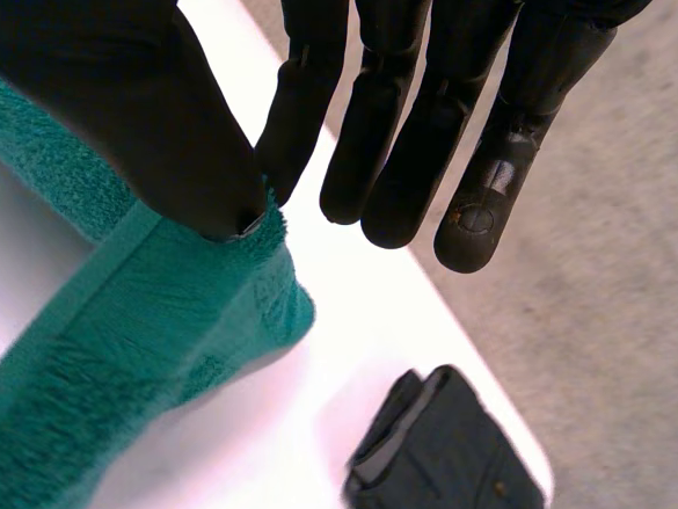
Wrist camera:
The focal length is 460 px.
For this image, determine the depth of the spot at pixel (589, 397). About 67.9 centimetres
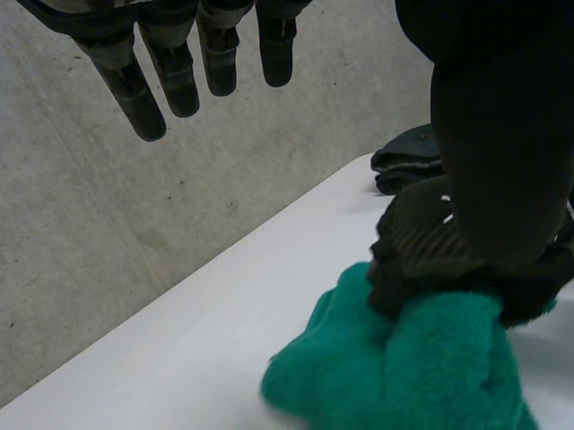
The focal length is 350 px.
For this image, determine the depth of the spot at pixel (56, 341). About 56.7 centimetres
